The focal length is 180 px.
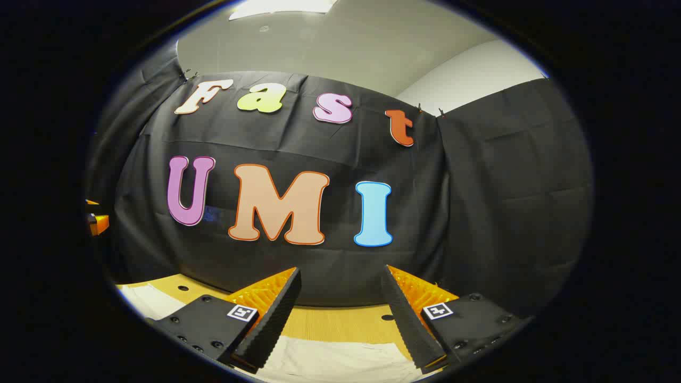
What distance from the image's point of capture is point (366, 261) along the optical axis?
60.2 centimetres

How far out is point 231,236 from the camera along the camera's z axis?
50.4 centimetres

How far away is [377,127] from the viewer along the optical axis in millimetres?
799

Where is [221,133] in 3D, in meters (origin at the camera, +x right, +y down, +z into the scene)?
(-0.513, -0.303, 0.550)

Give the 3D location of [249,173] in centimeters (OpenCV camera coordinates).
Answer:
(-33.1, -9.0, 54.8)

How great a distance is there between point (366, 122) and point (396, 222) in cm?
57.1

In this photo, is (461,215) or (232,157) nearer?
(232,157)

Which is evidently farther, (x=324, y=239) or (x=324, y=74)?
(x=324, y=74)

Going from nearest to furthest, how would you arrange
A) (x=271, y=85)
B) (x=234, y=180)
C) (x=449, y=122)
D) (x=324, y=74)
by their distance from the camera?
(x=234, y=180) → (x=271, y=85) → (x=449, y=122) → (x=324, y=74)

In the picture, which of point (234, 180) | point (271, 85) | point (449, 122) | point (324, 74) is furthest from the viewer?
point (324, 74)

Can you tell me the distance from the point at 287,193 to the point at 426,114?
1.160 metres

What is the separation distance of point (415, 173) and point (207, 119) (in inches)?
42.69

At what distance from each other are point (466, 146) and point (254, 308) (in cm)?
117.1

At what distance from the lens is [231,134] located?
0.561 meters

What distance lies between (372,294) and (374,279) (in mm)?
86

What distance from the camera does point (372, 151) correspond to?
2.423ft

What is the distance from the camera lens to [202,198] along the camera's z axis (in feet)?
1.588

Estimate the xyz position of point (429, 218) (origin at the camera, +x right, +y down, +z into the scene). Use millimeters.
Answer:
(428, 129, 749)

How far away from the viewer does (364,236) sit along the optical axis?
62.4 cm

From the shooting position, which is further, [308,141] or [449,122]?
[449,122]

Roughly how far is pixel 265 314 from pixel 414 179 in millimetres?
839

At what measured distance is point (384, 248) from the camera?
63.4cm

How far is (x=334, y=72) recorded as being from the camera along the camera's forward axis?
6.011 ft
